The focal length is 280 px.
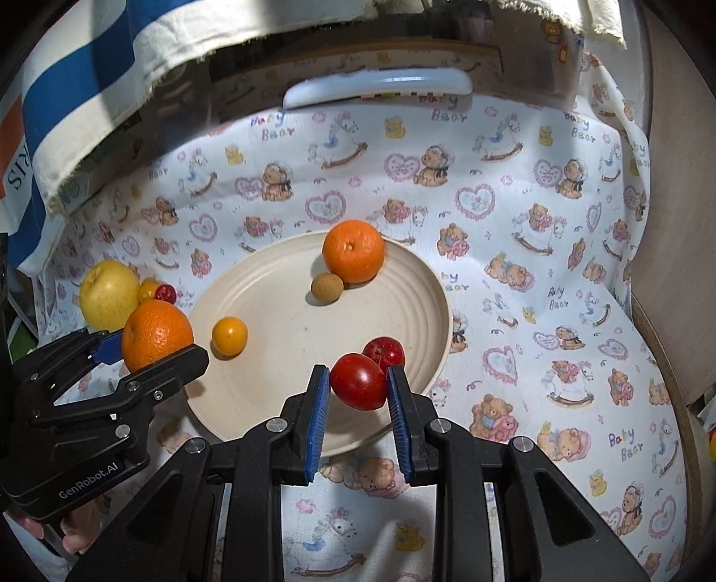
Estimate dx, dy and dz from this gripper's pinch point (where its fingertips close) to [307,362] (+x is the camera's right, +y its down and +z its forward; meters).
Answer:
(-0.035, 0.004, 0.050)

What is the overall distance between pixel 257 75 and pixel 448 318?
33.7 centimetres

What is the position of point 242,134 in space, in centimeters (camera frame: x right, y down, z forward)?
(-9.4, -13.5, 17.8)

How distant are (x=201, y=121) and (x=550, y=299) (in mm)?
380

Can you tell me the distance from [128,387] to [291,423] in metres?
0.080

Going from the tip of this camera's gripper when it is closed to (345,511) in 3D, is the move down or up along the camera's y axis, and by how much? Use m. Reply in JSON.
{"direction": "down", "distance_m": 0.074}

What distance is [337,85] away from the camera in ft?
0.489

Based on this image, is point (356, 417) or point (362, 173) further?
point (362, 173)

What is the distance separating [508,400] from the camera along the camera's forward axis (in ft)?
0.467

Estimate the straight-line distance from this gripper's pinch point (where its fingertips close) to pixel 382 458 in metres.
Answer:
0.051

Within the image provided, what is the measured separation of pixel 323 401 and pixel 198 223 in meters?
0.238

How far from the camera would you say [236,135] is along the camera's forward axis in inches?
7.02

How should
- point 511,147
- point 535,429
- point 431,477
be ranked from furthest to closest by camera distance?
point 511,147 → point 535,429 → point 431,477

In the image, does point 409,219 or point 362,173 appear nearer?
point 362,173

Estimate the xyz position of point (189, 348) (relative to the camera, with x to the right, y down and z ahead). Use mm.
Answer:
(-88, 24, 122)

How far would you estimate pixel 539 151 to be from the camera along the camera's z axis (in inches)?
6.62

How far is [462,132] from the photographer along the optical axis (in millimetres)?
171

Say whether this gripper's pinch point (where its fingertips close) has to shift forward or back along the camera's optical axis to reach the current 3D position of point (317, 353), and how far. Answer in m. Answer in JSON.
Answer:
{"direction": "forward", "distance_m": 0.053}

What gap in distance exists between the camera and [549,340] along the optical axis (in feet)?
0.640

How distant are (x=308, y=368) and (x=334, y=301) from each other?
0.060 metres

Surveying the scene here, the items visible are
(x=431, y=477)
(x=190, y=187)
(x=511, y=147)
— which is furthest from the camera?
(x=190, y=187)

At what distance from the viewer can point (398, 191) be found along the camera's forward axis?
0.216m

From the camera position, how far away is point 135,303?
235 millimetres

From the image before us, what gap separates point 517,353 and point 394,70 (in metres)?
0.225

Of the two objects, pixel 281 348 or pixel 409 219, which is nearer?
pixel 281 348

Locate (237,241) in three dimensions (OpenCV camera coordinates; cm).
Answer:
(-12.1, -6.1, 25.4)

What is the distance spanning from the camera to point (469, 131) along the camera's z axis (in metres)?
0.169
